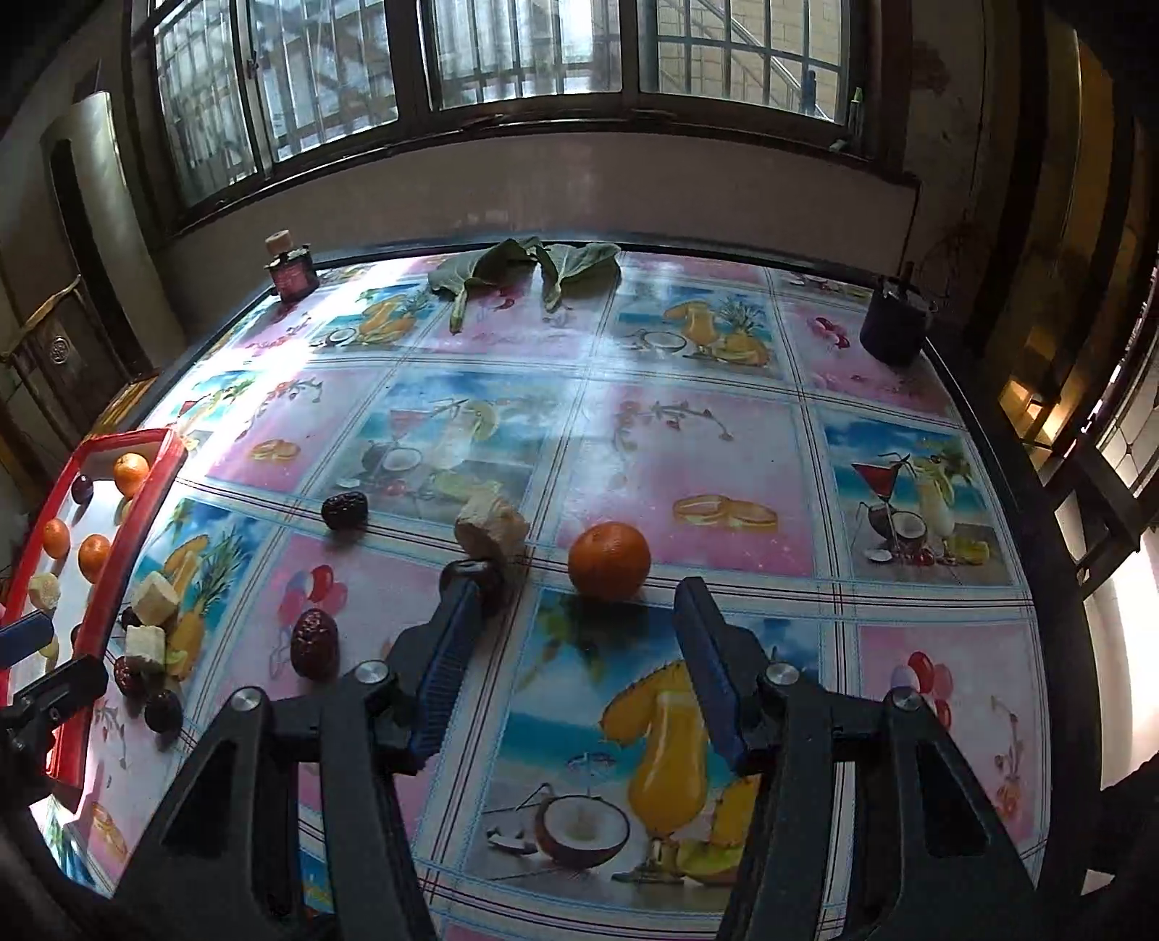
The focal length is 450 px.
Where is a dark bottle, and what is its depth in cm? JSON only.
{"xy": [291, 269], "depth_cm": 41.9}
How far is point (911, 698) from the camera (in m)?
0.06
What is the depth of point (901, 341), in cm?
27.7
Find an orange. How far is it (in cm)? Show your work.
Position in the image: (609, 560)
Edge pixels: (569, 550), (648, 570)
Apparent span = sqrt((648 - 569)**2 + (570 - 550)**2) = 81 px
Physical span ~ 3.3 cm
Distance from the camera = focal length * physical span / apparent span = 450 * 3.3 / 81 = 18.3 cm
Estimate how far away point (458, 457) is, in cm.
24.5
